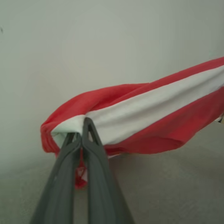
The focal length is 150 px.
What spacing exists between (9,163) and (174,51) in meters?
0.681

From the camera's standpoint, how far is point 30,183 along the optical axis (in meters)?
0.229

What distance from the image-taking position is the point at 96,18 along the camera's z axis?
370 millimetres

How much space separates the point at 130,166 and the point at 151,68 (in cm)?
39.1

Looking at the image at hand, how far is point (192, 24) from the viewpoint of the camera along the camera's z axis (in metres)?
0.651

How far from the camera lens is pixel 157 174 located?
306 mm

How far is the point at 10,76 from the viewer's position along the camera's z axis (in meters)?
0.278

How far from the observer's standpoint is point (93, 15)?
36.3 centimetres

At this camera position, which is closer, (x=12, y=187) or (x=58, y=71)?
(x=12, y=187)

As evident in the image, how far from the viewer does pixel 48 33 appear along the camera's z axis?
303mm

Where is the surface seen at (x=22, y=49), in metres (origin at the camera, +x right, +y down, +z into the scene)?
(-0.180, -0.127, 0.277)

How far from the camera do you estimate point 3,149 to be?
317mm

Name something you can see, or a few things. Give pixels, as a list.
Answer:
- garment (154, 108)

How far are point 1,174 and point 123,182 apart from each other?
0.298 m

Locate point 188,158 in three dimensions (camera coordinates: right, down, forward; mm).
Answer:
(164, 102, 380)

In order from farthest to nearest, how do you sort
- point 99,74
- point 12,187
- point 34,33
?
point 99,74
point 34,33
point 12,187

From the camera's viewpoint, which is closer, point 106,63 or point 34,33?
point 34,33

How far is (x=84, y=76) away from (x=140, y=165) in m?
0.252
